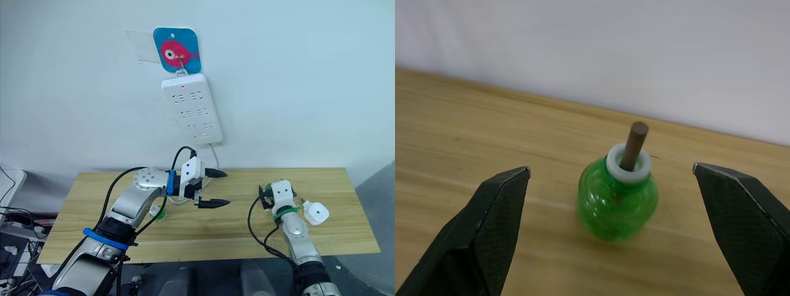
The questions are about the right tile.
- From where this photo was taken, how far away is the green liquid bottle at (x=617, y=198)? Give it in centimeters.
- 10.4 centimeters.
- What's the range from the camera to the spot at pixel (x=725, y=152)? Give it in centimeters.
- 18.6 centimeters.
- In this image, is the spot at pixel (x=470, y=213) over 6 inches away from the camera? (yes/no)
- No.
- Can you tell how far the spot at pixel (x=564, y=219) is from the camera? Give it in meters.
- 0.132 meters.
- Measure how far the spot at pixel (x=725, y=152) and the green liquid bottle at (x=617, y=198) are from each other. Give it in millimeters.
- 123 millimeters.
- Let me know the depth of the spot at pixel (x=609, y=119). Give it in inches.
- 7.6 inches.
